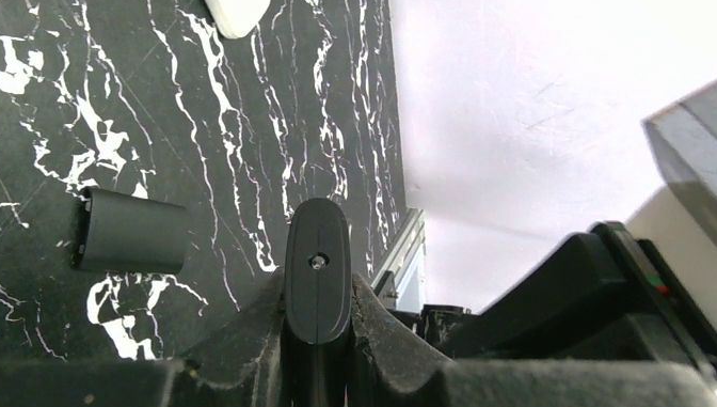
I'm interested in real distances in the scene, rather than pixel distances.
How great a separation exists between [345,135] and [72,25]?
0.325m

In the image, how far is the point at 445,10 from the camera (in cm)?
67.4

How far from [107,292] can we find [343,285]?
0.179 m

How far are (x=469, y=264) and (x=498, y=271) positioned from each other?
0.050 meters

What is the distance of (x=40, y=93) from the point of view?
0.188m

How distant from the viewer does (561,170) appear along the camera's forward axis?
2.321 feet

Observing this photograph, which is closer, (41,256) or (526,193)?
(41,256)

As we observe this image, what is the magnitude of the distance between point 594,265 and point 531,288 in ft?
0.080

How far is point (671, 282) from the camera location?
6.23 inches

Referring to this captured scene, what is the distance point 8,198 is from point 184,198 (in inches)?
4.08

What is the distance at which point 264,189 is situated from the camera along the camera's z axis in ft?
1.167

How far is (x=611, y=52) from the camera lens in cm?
62.3

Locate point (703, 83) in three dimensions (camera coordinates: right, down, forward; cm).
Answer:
(42.7, -14.7, 60.2)

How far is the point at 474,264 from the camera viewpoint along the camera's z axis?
829 mm

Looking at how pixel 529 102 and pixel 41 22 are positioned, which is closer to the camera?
pixel 41 22

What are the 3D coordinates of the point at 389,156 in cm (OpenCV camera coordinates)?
(4.3, -6.5, 65.4)

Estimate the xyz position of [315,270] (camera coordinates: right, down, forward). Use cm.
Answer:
(-0.9, 1.4, 9.6)

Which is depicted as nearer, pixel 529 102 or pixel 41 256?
pixel 41 256

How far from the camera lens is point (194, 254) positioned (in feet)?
0.927

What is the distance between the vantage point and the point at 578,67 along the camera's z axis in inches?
25.33

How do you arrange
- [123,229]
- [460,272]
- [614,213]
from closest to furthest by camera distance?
[123,229], [614,213], [460,272]

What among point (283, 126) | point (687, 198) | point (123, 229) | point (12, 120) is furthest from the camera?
point (283, 126)

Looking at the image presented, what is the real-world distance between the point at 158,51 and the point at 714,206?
0.254 m
